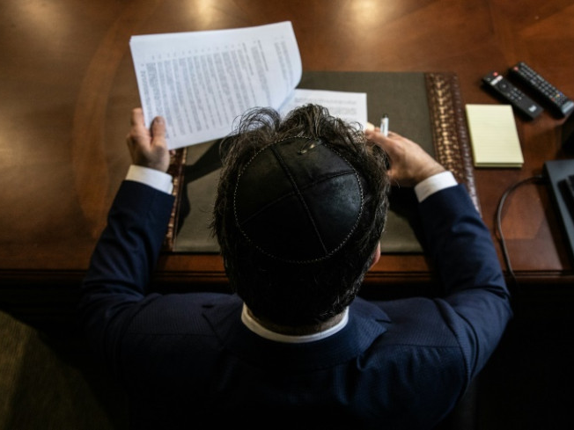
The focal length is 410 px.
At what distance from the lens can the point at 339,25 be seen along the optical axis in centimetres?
105

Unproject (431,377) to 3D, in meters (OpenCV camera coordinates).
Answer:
(0.21, 0.24, 0.60)

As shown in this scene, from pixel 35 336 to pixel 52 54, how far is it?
0.79 metres

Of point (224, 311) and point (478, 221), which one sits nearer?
point (224, 311)

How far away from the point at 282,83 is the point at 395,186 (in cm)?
34

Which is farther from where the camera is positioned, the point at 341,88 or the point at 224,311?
the point at 341,88

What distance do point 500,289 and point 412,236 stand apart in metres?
0.18

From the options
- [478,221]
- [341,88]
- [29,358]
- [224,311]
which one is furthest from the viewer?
[29,358]

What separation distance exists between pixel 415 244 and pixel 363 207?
0.37m

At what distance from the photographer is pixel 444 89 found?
957 millimetres

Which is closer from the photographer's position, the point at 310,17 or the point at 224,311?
the point at 224,311

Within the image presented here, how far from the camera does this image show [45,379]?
1185mm

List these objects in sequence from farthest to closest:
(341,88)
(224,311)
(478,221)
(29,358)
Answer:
(29,358) → (341,88) → (478,221) → (224,311)

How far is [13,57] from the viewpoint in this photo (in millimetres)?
1018

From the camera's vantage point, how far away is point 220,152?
0.85 meters

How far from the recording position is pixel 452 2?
107 cm

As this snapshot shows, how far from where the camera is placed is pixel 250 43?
3.14ft

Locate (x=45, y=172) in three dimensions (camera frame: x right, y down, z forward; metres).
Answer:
(-0.51, -0.09, 0.89)

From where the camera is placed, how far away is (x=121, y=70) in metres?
1.00

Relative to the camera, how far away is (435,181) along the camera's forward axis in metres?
0.81

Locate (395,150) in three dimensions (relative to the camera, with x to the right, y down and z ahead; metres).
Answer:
(0.22, -0.13, 0.84)

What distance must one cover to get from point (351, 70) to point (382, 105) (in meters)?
0.12

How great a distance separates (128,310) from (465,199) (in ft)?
2.13
